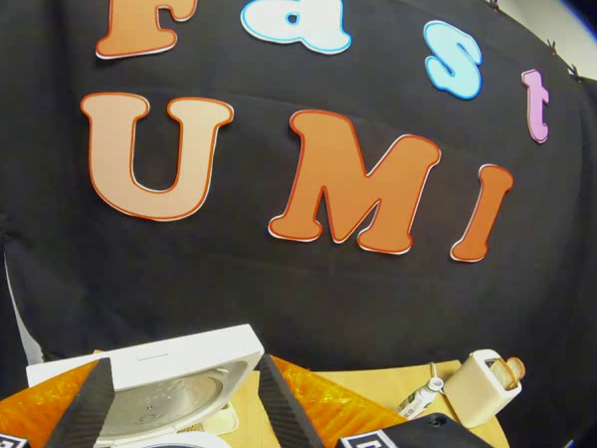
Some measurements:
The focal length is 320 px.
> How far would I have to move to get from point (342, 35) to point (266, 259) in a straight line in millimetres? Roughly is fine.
about 595 millimetres
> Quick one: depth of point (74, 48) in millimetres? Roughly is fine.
about 467 millimetres
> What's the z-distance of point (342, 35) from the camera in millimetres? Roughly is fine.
about 584 millimetres
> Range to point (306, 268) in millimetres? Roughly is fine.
about 735 millimetres
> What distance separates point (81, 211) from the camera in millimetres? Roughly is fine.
about 608 millimetres
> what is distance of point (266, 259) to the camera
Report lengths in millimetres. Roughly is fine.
about 707 millimetres
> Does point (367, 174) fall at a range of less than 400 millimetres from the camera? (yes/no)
no
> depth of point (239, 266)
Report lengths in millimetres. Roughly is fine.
about 700 millimetres
